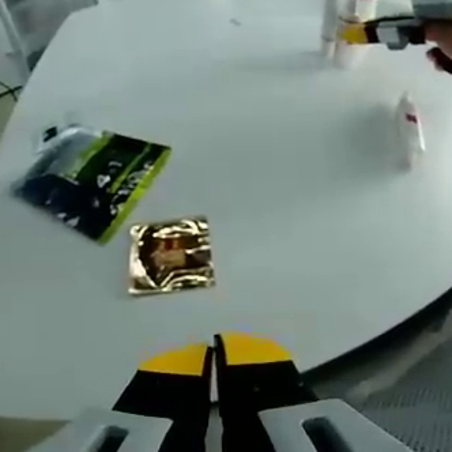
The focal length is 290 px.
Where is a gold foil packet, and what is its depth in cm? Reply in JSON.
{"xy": [170, 252], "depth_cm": 22.0}
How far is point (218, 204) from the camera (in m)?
0.243
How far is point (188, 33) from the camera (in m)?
0.487
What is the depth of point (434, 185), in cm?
24.0
